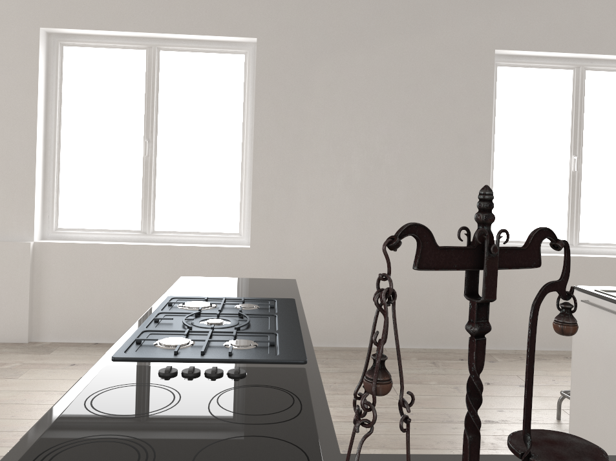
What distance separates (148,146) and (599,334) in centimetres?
368

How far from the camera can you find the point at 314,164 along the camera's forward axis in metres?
4.83

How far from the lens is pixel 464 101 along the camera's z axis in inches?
191

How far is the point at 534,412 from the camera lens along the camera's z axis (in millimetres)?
3633

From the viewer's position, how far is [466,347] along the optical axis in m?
5.04

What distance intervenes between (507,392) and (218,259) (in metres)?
2.44

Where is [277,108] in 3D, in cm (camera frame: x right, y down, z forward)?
(-26, -103, 477)

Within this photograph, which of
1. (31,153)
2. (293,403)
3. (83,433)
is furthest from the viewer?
(31,153)

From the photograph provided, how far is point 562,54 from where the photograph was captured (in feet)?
16.2

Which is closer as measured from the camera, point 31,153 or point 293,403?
point 293,403

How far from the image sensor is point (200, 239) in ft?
16.4

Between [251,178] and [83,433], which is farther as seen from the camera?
[251,178]

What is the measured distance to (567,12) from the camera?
15.9 feet

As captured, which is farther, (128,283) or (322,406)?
(128,283)

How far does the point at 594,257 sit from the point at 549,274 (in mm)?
437

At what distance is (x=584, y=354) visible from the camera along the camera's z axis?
2.92m

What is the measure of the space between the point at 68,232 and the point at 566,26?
15.3 ft

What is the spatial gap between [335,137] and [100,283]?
2319mm

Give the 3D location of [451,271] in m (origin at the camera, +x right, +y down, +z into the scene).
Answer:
(1.24, 0.35, 4.98)

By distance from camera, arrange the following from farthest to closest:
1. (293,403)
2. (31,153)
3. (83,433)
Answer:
1. (31,153)
2. (293,403)
3. (83,433)

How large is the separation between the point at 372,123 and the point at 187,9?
182 centimetres

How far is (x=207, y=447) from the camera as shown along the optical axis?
1.04 m

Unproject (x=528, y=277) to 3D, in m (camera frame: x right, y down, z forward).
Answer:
(1.92, 0.40, 5.02)
